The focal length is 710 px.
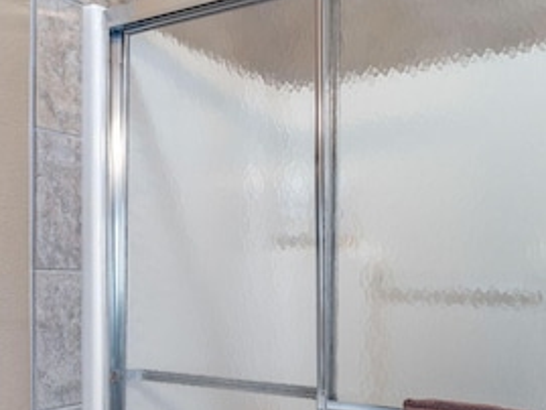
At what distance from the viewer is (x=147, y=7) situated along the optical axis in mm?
1520

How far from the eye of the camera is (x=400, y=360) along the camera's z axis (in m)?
1.17

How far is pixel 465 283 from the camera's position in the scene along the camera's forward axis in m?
1.12

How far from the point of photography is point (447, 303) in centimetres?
114

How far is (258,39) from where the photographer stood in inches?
55.2

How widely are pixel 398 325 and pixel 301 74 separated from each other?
0.49 m

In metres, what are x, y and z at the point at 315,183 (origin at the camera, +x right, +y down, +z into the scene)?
(0.07, -0.03, 1.27)

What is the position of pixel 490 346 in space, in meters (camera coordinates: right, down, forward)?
(0.34, 0.22, 1.09)

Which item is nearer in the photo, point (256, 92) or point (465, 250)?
point (465, 250)

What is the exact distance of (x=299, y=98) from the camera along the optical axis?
132 cm

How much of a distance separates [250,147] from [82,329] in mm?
528

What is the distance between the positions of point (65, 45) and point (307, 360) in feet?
2.68

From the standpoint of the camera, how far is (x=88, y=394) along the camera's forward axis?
4.80ft

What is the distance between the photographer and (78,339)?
4.82ft

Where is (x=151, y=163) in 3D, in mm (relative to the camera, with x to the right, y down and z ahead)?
(-258, -84, 1517)

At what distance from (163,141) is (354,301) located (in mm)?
556

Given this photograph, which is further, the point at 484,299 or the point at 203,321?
the point at 203,321

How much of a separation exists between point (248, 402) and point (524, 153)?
68 cm

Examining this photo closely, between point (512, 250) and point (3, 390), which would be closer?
point (512, 250)

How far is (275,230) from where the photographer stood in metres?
1.33

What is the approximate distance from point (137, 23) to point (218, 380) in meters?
0.77
